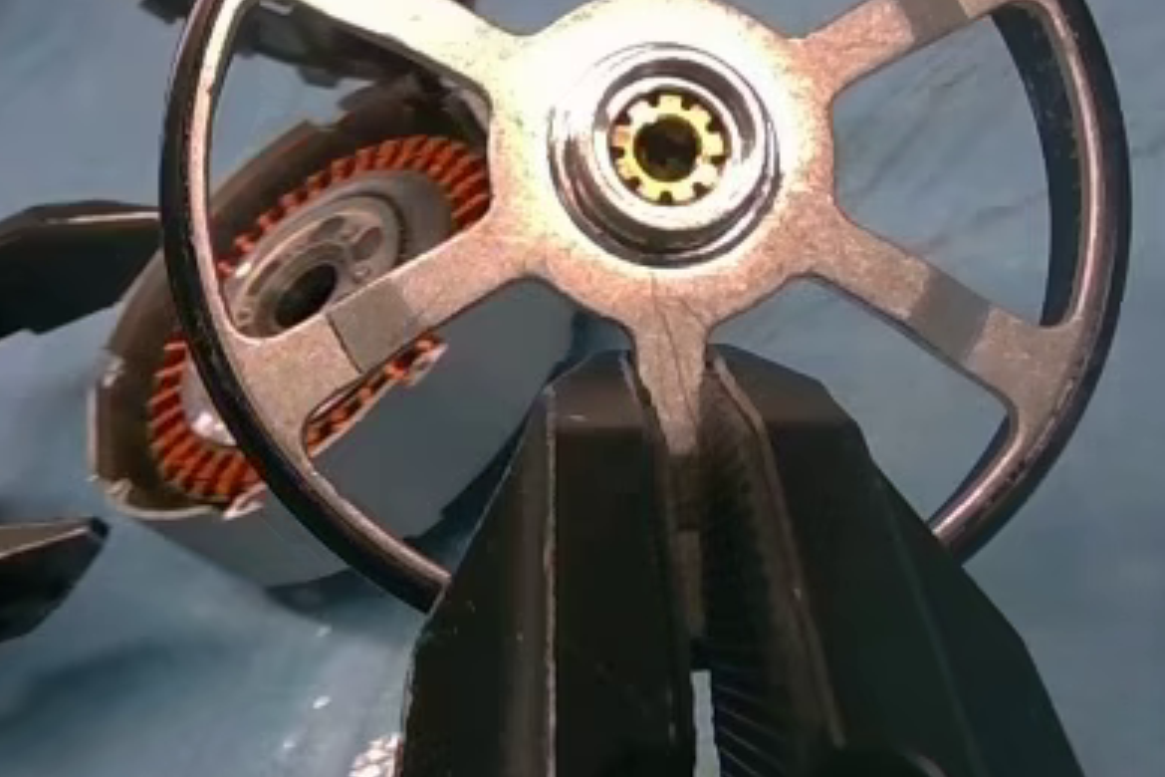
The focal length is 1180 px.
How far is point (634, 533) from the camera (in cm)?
7.1
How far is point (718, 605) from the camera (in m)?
0.078
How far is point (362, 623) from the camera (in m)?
0.214
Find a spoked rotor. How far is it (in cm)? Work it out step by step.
Pixel: (655, 127)
Edge pixels: (165, 196), (1116, 102)
Size in the image = √((1116 - 165)² + (196 - 102)²) = 956 px
Actual size ≈ 8.1 cm
Distance = focal length · actual size / size in the image = 1180 · 8.1 / 956 = 10.0 cm
